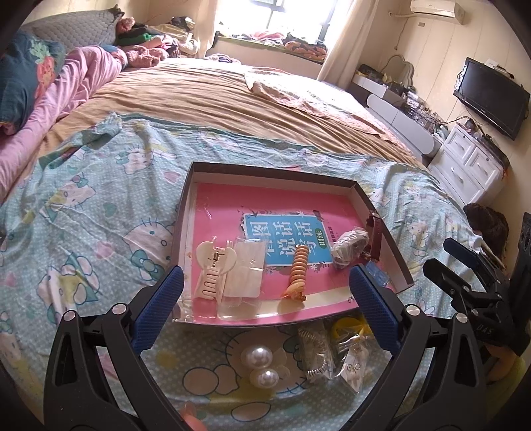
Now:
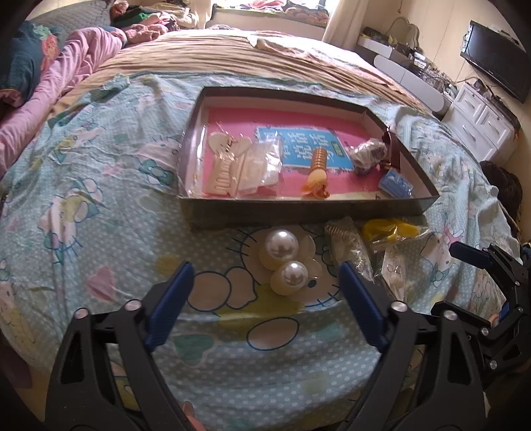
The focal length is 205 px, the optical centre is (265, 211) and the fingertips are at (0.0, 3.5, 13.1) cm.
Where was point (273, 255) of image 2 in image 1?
[251, 364]
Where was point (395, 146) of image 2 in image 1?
[377, 232]
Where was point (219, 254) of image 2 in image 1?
[208, 354]
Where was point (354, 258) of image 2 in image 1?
[319, 361]
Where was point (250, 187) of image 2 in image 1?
[234, 296]
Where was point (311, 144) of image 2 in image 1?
[295, 235]
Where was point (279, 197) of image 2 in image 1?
[259, 313]
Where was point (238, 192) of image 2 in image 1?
[224, 298]
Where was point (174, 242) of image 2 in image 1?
[170, 340]
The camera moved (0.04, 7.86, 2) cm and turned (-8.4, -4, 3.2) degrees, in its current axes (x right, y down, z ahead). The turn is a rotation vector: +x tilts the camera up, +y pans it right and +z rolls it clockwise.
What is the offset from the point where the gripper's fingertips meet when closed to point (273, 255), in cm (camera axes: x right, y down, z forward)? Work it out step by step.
Match in image 1: (251, 364)
Lens distortion: too large to triangulate
Depth ≈ 13.2 cm
Right of the camera = (x − centre x) × depth / focal length = (273 − 265) × 13.2 / 205 = 0.5 cm
Down from the camera = (y − centre y) × depth / focal length = (255 − 211) × 13.2 / 205 = 2.8 cm
Offset = (right, down, depth) − fingertips = (0.5, 2.8, 13.2) − (0.0, 3.5, 13.1) = (0.5, -0.7, 0.1) cm
Would closing now pinch that exact spot? yes
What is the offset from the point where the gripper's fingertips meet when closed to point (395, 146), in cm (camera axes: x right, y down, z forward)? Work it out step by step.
Match in image 1: (377, 232)
Lens distortion: too large to triangulate
Depth ≈ 23.3 cm
Right of the camera ≈ 18.1 cm
Down from the camera ≈ -9.1 cm
Offset = (right, down, depth) − fingertips = (18.1, -9.1, 23.3) − (0.0, 3.5, 13.1) = (18.1, -12.6, 10.2) cm
Would closing now pinch that exact spot? no
